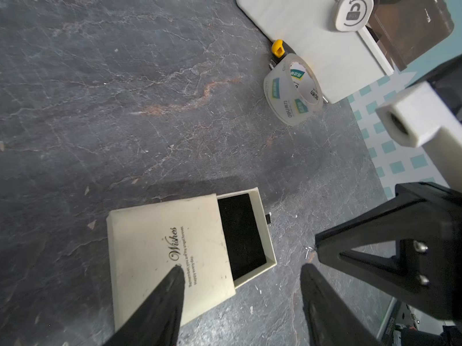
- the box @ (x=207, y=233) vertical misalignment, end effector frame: down 28 millimetres
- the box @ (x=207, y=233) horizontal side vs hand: left
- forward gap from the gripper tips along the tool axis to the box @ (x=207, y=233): 56 millimetres
